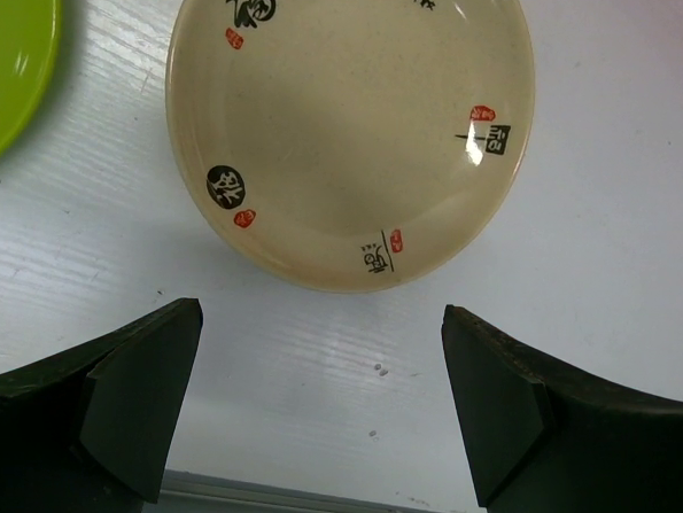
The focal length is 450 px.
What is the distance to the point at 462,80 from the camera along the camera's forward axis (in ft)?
0.642

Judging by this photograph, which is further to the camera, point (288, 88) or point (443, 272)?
point (443, 272)

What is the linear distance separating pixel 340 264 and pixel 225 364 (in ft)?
0.236

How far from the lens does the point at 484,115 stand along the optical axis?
0.202 meters

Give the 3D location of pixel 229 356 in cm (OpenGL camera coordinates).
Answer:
(-5.3, -4.7, -20.9)

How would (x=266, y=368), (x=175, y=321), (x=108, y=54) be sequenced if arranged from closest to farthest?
(x=175, y=321) < (x=108, y=54) < (x=266, y=368)

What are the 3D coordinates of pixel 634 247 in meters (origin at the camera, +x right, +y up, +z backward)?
(0.169, 0.005, -0.260)

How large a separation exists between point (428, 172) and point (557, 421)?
5.87 inches

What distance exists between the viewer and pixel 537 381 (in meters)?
0.082

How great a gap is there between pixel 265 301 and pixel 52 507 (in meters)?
0.134

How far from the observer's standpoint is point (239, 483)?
23.4 cm

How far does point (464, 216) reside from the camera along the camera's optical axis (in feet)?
0.694

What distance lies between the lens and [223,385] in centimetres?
21.3

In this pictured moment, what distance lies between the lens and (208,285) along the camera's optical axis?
0.196 metres

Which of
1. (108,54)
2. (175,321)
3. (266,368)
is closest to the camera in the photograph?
(175,321)

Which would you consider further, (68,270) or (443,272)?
(443,272)

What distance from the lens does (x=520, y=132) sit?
0.201 m

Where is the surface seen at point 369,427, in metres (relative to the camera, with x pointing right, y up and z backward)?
(0.015, -0.094, -0.246)

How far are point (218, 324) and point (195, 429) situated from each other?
5.7 cm

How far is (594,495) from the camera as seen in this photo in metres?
0.063

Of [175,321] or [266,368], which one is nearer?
[175,321]

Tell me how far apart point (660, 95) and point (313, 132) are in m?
0.185

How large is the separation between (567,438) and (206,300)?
161mm
